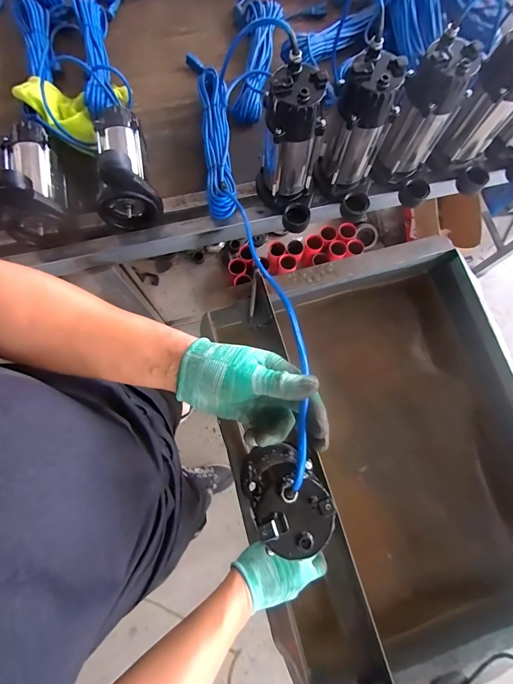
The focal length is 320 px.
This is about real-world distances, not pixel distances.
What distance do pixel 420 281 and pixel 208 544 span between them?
1125mm

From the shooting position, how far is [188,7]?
2.667 ft

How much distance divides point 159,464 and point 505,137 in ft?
3.02

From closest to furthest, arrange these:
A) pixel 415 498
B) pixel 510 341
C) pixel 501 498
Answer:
1. pixel 501 498
2. pixel 415 498
3. pixel 510 341

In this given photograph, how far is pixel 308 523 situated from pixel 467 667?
0.46m

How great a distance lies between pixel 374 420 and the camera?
0.81 meters

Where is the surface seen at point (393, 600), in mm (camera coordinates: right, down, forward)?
(303, 574, 703)

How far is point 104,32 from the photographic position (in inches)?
30.81

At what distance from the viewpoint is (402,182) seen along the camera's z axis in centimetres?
68.0

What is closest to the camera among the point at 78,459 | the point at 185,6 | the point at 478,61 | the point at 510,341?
the point at 78,459

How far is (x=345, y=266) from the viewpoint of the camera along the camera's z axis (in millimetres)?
661

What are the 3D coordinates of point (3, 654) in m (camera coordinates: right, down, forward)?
(-0.140, 0.173, 0.176)

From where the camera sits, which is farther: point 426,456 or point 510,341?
point 510,341

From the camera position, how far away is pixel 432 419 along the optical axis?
2.488 feet

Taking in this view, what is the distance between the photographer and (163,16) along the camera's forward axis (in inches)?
31.94

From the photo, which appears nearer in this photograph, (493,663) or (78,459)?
(78,459)

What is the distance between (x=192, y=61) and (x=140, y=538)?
96.6cm

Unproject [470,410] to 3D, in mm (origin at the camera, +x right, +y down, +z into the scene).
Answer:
(486, 156, 719)

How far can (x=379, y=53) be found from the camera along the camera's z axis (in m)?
0.48

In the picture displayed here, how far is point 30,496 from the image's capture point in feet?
0.73

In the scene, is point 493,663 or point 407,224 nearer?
point 493,663

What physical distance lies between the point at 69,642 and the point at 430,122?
0.81 metres

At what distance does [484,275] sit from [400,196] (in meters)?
1.03
